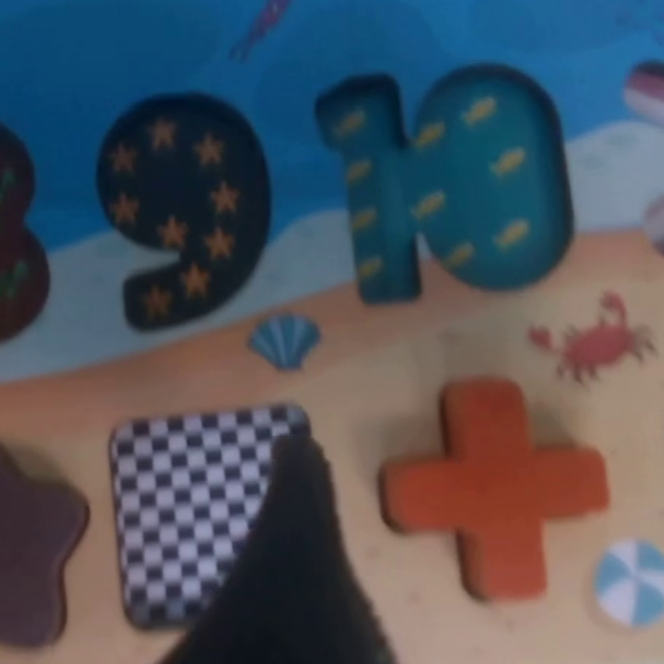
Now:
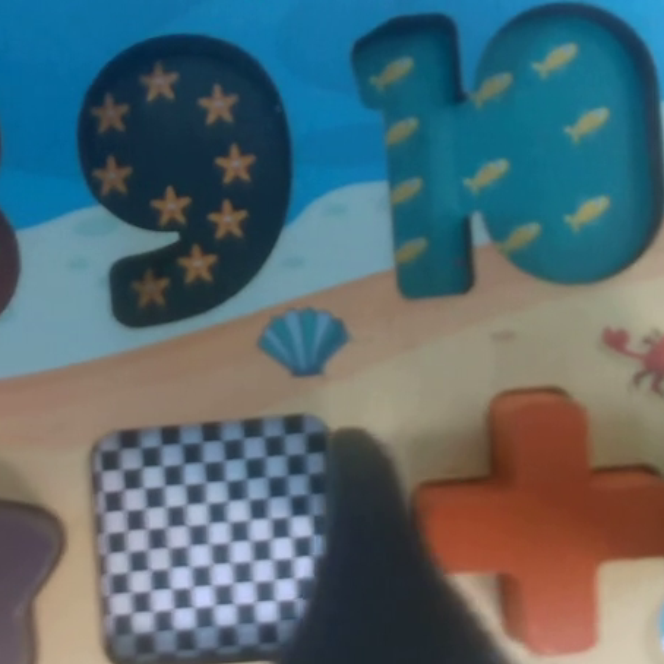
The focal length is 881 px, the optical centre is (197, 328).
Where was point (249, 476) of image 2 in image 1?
[242, 458]
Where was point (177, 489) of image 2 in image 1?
[182, 471]
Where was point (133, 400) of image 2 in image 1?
[144, 392]
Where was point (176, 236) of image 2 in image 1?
[177, 256]
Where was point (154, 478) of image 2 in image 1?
[162, 462]
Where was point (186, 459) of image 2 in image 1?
[189, 445]
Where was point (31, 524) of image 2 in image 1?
[60, 496]
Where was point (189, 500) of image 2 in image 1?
[192, 481]
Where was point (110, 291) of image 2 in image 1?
[124, 301]
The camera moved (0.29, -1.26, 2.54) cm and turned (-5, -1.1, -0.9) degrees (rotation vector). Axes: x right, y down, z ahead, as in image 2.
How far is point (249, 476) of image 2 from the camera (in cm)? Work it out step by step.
Match in image 1: (242, 458)
Lens distortion: small
With the camera's turn undone = (242, 458) rotated by (5, 1.1, 0.9) degrees = (257, 381)
Parallax in y = 381 - 476 = -95 px
Pixels from centre = 381 - 328 = 53 px
Depth = (focal length * move down - pixels from centre * move ahead) / parallax = (881 * (-1.26) - 53 * 2.54) / (-95) = (-1110.06 - 134.62) / (-95) = -1244.68 / (-95) = 13.1 cm
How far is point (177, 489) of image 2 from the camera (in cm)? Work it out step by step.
Match in image 1: (182, 471)
Lens distortion: small
With the camera's turn undone = (182, 471) rotated by (5, 1.1, 0.9) degrees = (197, 393)
Parallax in y = 393 - 489 = -96 px
Pixels from centre = 393 - 328 = 65 px
Depth = (focal length * move down - pixels from centre * move ahead) / parallax = (881 * (-1.26) - 65 * 2.54) / (-96) = (-1110.06 - 165.1) / (-96) = -1275.16 / (-96) = 13.3 cm
